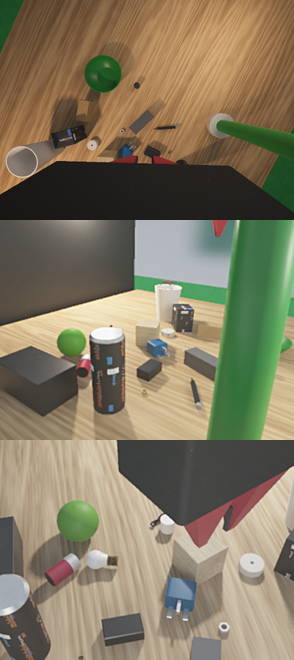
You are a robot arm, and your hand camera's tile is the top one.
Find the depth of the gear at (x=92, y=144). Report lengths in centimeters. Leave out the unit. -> 40.7
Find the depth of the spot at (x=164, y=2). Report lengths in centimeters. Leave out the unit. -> 40.4
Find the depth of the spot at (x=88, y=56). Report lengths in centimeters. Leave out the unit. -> 41.0
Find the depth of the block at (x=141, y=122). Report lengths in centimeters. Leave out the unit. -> 38.2
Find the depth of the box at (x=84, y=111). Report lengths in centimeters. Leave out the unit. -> 37.9
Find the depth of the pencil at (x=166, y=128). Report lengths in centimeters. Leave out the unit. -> 40.7
